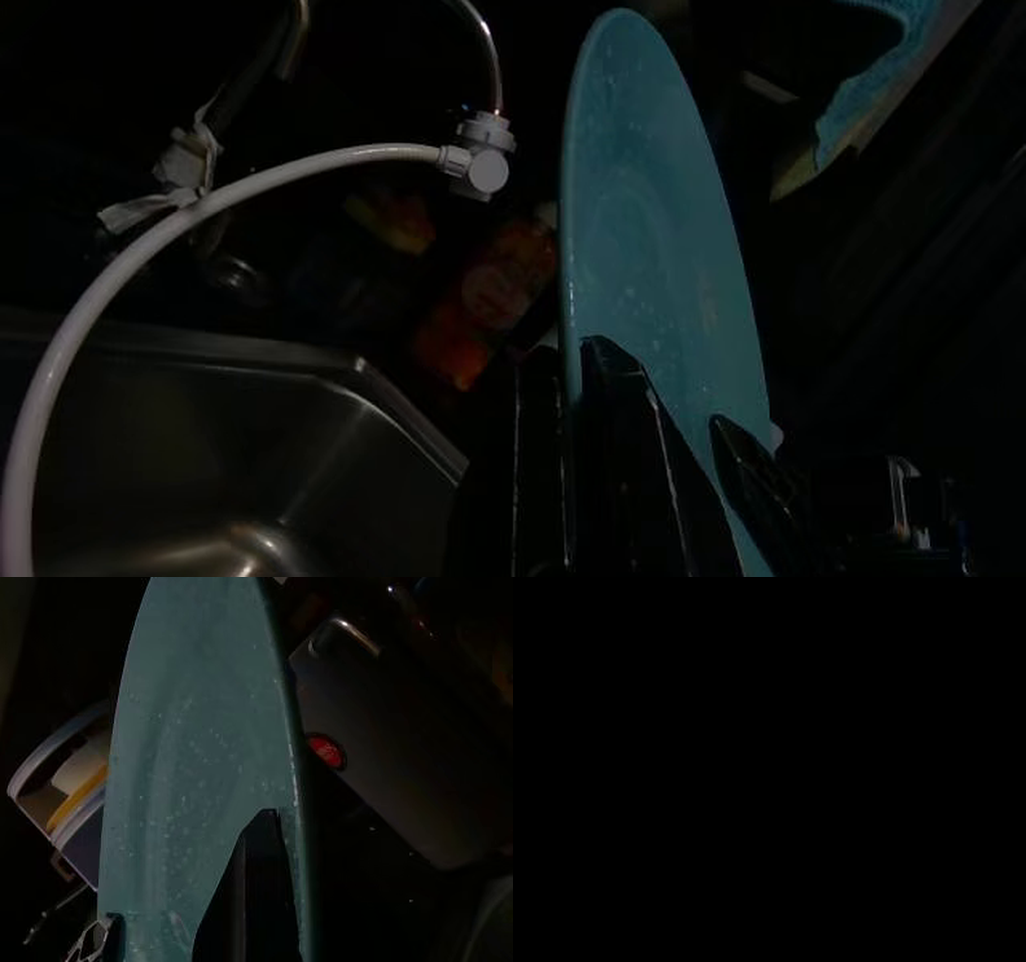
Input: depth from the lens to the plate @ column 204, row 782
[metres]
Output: 0.167 m
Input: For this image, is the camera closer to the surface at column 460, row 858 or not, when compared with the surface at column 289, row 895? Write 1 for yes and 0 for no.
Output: 0
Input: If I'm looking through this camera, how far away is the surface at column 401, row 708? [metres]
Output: 0.427 m
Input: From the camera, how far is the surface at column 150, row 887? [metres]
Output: 0.204 m
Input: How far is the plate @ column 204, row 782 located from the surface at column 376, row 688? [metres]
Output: 0.288 m
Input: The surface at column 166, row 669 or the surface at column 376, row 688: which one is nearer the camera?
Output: the surface at column 166, row 669
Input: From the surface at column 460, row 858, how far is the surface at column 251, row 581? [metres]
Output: 0.416 m
